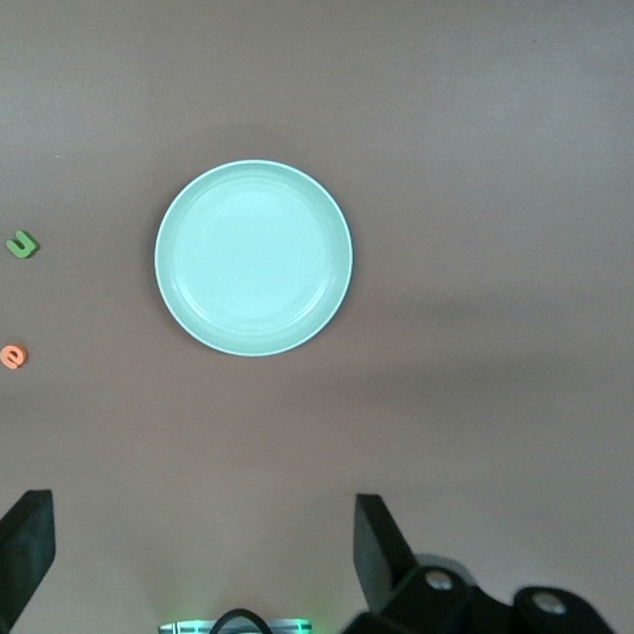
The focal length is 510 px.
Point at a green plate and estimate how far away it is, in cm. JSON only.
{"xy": [252, 258], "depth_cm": 53.4}
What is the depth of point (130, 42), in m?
0.487
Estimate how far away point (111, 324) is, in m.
0.554
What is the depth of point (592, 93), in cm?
50.3
